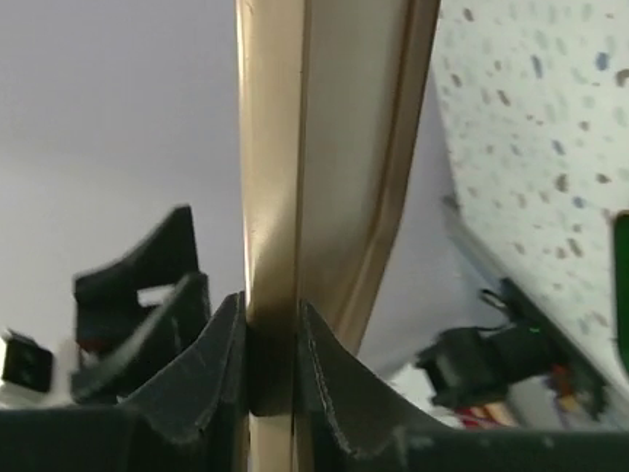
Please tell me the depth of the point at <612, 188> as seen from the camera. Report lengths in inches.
18.1 in
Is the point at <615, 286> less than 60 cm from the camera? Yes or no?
yes
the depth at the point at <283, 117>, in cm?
10.6 cm
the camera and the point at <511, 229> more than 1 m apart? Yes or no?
no
